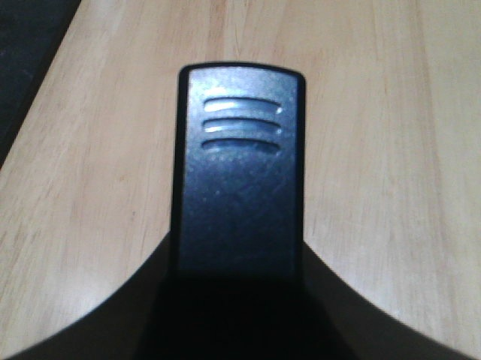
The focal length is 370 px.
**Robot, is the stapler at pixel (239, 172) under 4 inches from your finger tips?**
yes

